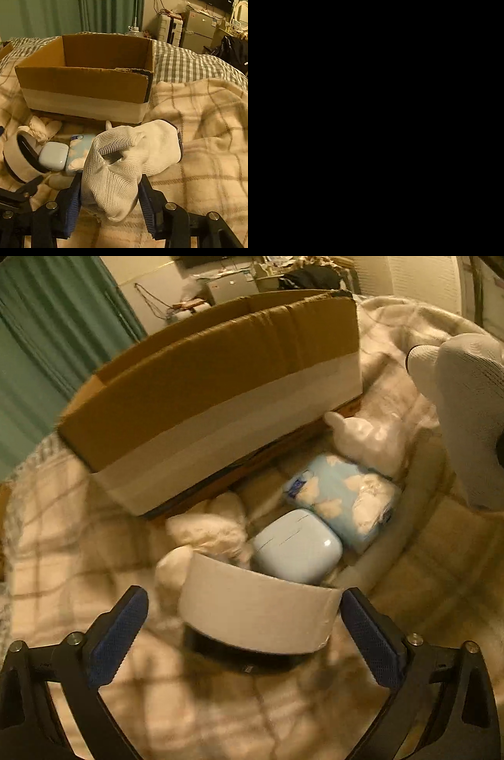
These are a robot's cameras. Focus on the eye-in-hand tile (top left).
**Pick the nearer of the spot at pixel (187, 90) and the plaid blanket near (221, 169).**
The plaid blanket near (221, 169).

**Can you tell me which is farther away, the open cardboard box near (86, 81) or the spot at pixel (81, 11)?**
The spot at pixel (81, 11).

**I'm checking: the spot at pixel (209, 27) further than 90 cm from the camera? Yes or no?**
Yes.

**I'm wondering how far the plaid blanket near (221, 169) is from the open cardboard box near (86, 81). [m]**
About 0.204 m.

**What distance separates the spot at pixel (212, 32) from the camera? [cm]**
About 145.2 cm.

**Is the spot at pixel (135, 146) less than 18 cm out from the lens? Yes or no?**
Yes.

